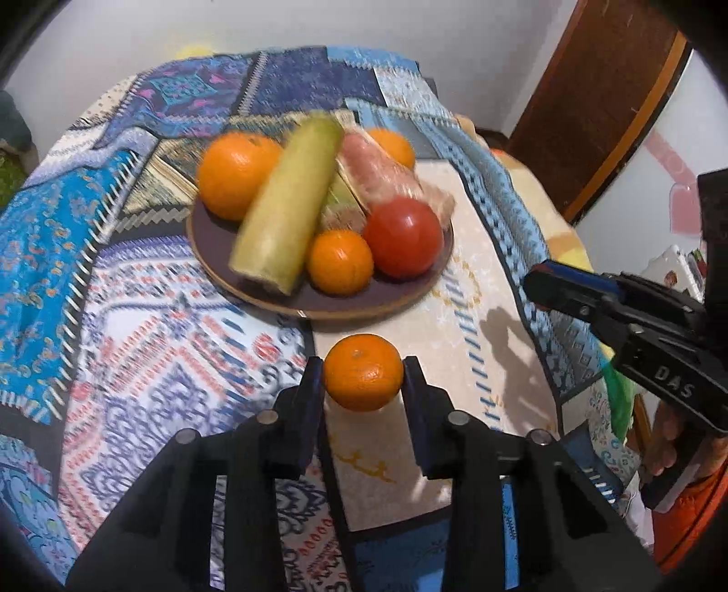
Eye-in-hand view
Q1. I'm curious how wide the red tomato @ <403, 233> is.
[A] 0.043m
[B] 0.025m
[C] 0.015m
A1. [A]

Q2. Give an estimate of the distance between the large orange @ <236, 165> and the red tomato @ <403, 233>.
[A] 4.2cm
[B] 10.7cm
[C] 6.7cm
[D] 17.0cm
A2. [B]

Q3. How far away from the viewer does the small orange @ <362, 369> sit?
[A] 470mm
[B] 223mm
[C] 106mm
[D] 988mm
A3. [C]

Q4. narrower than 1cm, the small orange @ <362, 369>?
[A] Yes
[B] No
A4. [B]

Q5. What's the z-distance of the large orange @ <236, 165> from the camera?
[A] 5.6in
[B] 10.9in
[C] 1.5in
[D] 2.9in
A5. [A]

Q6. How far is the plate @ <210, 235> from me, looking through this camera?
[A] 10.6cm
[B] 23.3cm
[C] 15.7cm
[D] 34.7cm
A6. [C]

